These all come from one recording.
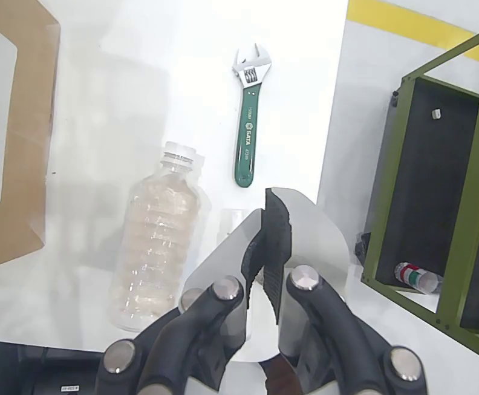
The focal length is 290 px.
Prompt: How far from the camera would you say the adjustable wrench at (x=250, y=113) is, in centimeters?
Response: 32.2 cm.

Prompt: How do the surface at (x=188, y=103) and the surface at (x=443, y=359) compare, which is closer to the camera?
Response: The surface at (x=188, y=103).

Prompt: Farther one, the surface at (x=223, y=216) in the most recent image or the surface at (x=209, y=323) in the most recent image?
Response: The surface at (x=223, y=216) in the most recent image.

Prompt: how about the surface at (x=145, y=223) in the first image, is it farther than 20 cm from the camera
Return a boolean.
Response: True

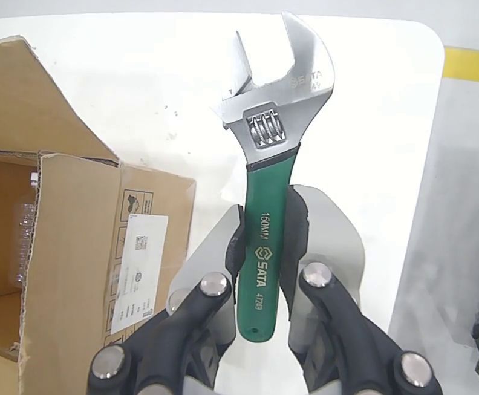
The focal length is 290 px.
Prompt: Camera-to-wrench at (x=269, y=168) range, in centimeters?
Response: 11.0 cm.

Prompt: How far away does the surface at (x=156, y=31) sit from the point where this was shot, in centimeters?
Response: 47.7 cm.

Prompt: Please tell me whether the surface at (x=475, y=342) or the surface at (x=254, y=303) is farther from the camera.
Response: The surface at (x=475, y=342).

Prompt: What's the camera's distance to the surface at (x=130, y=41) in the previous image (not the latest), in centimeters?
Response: 31.9 cm.

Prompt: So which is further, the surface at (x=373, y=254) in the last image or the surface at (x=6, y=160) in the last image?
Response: The surface at (x=6, y=160) in the last image.

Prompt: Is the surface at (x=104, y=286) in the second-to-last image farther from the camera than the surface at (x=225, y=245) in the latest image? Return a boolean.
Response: True

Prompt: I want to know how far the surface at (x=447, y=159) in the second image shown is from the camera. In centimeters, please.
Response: 84.4 cm.

